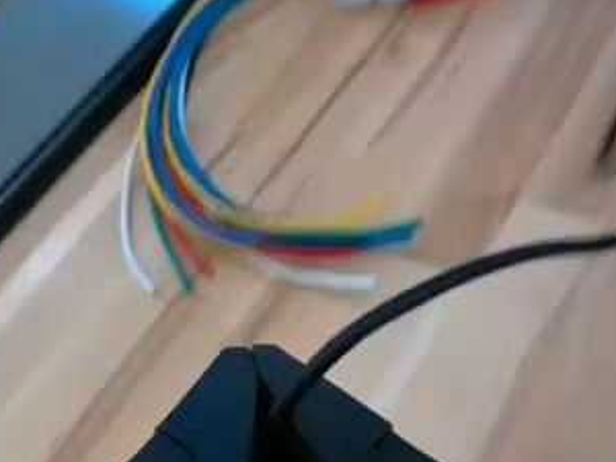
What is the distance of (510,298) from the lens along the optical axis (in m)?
0.33

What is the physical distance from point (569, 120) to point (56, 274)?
0.988 feet

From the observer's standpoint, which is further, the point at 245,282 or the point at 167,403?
the point at 245,282

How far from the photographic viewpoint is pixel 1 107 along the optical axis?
2080 millimetres

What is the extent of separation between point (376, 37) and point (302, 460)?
1.413 feet

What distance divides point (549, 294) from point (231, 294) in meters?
0.15

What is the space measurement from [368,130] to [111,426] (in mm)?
227

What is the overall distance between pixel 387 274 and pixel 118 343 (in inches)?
5.72

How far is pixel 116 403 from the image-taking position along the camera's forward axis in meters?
0.32

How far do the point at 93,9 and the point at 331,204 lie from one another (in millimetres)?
2288

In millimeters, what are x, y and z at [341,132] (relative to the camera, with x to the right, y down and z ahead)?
(18, -59, 418)

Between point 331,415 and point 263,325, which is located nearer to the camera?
point 331,415

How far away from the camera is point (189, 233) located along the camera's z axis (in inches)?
15.17

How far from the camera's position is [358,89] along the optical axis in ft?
1.45

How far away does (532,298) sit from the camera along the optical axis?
0.32m

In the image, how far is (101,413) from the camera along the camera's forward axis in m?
0.32

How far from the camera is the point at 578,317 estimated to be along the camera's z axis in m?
0.31

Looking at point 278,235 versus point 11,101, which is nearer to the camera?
point 278,235

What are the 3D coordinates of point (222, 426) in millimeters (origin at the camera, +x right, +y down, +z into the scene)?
(-10, 22, 74)

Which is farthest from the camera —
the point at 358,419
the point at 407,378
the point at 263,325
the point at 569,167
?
the point at 569,167

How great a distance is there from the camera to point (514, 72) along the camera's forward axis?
421 mm

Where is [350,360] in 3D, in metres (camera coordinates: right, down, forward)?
(0.018, 0.061, 0.317)

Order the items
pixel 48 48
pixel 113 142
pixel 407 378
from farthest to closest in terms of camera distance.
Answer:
pixel 48 48
pixel 113 142
pixel 407 378
